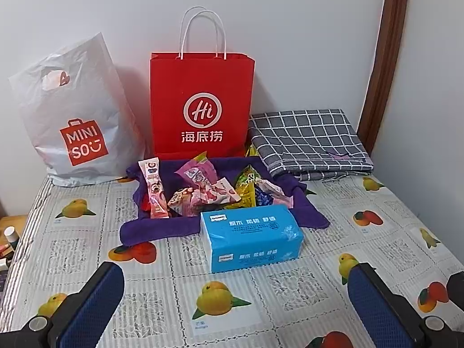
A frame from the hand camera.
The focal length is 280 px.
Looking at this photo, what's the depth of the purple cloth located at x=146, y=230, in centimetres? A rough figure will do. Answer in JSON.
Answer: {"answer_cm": 46}
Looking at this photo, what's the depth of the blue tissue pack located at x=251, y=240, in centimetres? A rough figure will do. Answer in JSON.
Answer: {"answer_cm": 41}
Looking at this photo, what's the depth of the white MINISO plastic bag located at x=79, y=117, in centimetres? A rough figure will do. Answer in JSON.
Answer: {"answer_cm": 48}
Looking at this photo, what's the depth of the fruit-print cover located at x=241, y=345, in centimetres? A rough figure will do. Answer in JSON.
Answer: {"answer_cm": 32}
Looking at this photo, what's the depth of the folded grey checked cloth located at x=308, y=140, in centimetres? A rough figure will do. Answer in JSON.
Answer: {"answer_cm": 74}
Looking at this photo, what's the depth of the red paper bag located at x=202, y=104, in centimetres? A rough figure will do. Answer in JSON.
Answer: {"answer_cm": 58}
